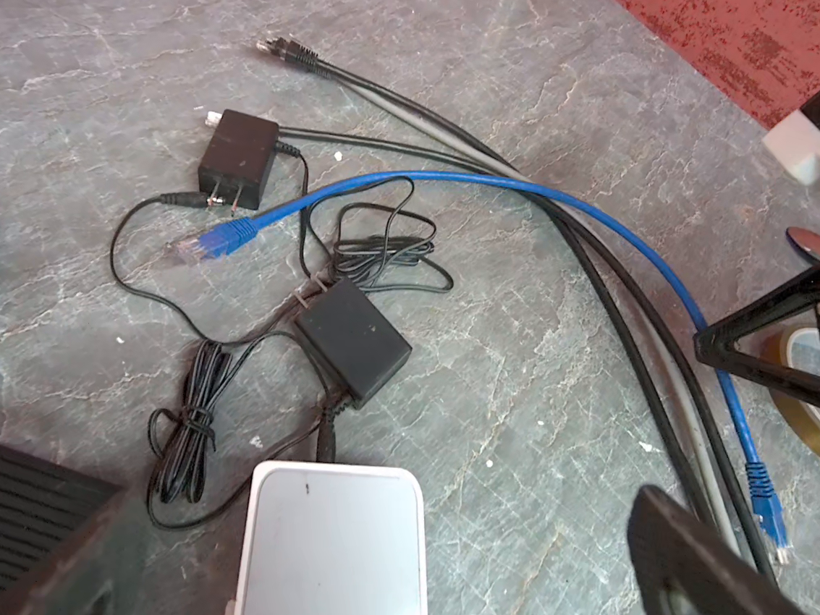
Suppose the black adapter at [239, 156] and the white switch at [336, 565] were aligned directly in front of the lens, one behind the other. Which would be hidden, the white switch at [336, 565] or the black adapter at [239, 156]?
[A] the black adapter
[B] the white switch
[A]
Which half of the frame is the better place to drop a tool that must not touch the black adapter at [239, 156], left or right?
[A] left
[B] right
[B]
